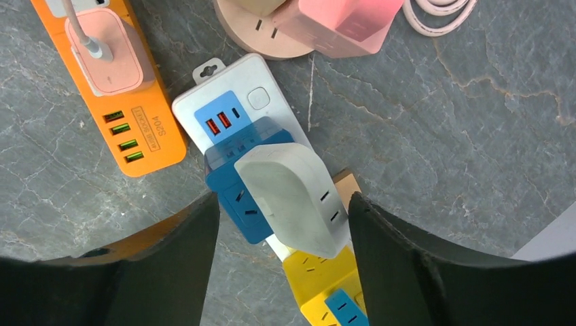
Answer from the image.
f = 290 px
- What's the spacing between the jaw tips and the pink cube at pixel (346, 24)?
- ~9.1cm
- Which is in closer range of the fingertips, the tan round socket at pixel (258, 34) or the white plug block at pixel (293, 197)?
- the white plug block
- The white power strip at pixel (238, 82) is on the left or the right of the end effector?
- left
- Is the blue adapter at pixel (238, 197) left or right of the robot hand?
- left
- How far ahead of the fingertips, along the approach axis, is the white power strip at pixel (238, 82)?
- ~10.4cm
